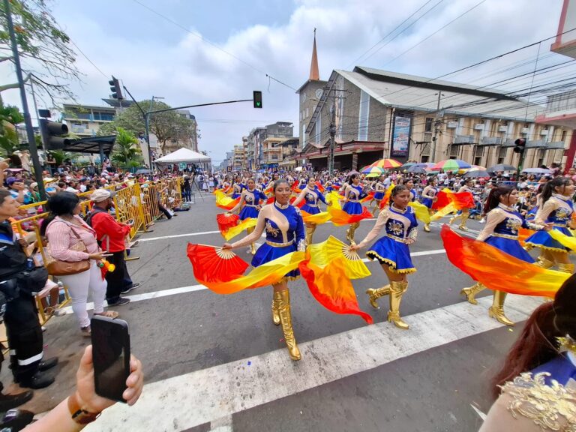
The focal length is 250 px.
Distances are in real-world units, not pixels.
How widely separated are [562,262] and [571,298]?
5018mm

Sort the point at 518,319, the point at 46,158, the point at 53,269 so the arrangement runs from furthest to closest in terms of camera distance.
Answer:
the point at 46,158 > the point at 518,319 > the point at 53,269

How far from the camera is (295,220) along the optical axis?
3.30m

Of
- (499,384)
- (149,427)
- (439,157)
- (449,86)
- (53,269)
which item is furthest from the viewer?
(449,86)

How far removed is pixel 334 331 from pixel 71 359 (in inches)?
130

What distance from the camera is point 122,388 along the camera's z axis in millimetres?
929

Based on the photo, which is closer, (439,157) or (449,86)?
(439,157)

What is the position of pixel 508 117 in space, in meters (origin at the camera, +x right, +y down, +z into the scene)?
(29.54, -13.19, 32.91)

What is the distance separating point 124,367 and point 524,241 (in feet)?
20.9

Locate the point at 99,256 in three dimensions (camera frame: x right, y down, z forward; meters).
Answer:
(-2.38, 0.52, 3.11)

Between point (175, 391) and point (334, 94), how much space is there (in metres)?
38.9

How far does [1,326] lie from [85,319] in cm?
94

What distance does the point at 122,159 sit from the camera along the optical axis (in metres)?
22.5

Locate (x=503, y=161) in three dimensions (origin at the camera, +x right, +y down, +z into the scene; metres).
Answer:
(30.40, -7.67, 34.69)

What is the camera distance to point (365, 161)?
104ft

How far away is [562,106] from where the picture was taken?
15.1 metres

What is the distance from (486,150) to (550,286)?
3978cm

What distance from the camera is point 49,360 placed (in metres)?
2.88

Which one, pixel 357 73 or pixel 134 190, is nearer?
pixel 134 190

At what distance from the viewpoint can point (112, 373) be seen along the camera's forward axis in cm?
91

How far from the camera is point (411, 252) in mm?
6566

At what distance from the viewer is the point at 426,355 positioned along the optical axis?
2.93 m

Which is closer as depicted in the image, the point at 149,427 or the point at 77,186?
the point at 149,427
